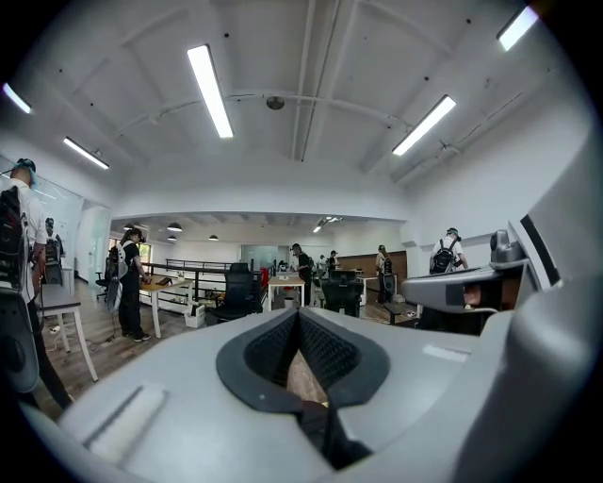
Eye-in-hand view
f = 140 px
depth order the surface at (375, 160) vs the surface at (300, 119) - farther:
surface at (375, 160)
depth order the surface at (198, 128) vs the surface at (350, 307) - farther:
surface at (198, 128)
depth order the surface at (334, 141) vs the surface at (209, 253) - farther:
surface at (209, 253)
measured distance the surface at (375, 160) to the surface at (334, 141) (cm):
105
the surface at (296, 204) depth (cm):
284
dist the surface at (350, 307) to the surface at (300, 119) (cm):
310
